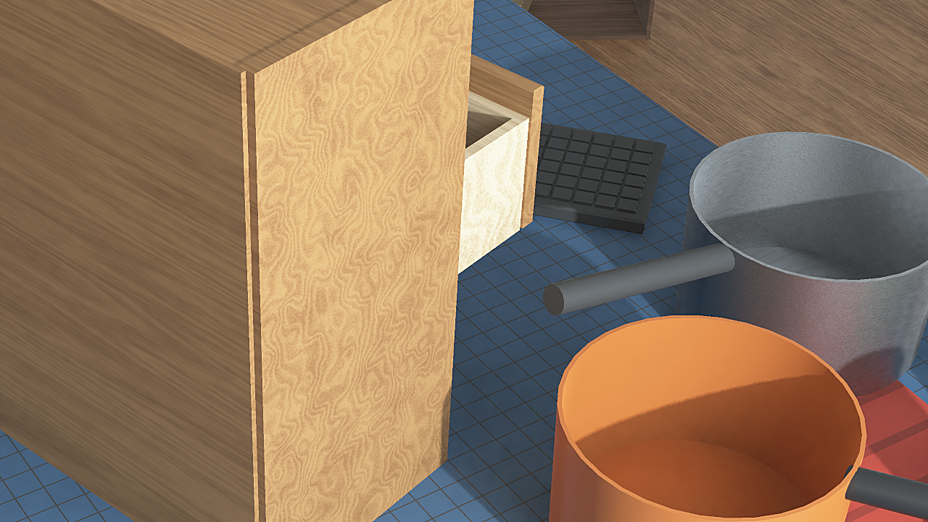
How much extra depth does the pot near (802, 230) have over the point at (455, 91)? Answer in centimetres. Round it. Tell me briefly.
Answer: The gap is 40 cm.
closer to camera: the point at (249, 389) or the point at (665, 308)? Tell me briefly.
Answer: Looks like the point at (249, 389).
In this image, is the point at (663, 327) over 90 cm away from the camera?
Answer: Yes
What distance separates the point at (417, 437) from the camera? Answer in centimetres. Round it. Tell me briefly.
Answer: About 121 cm from the camera.
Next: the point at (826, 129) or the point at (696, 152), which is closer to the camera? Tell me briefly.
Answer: The point at (696, 152) is closest.
